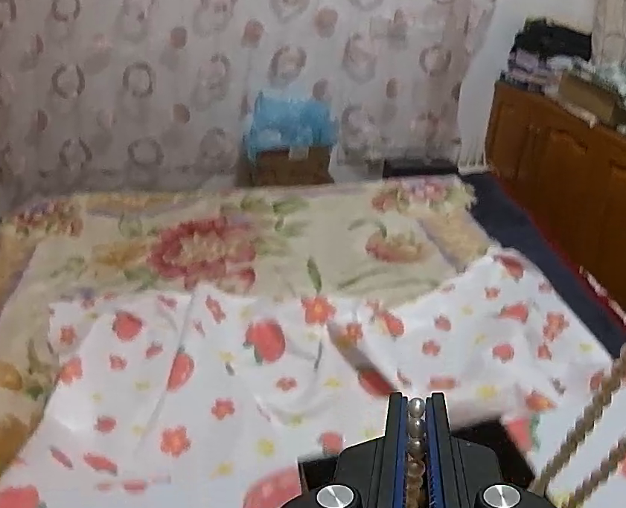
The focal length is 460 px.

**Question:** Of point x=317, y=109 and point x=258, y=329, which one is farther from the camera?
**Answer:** Point x=317, y=109

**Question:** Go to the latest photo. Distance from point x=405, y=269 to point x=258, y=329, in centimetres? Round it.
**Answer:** 39 cm

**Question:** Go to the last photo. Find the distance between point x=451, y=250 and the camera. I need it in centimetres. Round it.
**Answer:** 107 cm

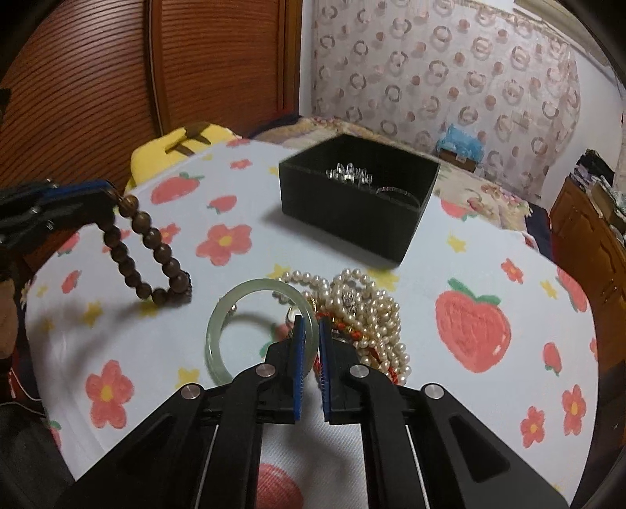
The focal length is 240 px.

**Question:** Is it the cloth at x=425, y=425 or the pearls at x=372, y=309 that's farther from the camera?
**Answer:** The pearls

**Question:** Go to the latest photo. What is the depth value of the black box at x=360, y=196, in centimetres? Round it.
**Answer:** 18 cm

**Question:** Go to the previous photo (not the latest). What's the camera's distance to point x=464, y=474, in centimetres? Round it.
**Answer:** 8 cm

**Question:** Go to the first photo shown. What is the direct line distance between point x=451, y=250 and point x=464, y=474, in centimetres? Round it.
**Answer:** 103 cm

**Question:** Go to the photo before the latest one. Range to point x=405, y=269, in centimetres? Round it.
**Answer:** 100 cm

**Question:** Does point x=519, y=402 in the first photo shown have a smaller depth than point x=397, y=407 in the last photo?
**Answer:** No

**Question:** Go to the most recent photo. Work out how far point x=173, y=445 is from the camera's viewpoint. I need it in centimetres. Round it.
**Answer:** 4 cm

